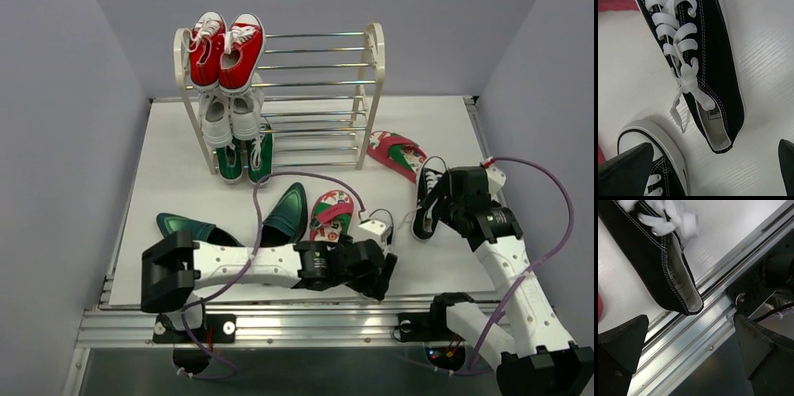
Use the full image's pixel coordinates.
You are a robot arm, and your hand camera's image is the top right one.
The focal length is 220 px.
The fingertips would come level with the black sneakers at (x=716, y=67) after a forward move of 11.2 cm.
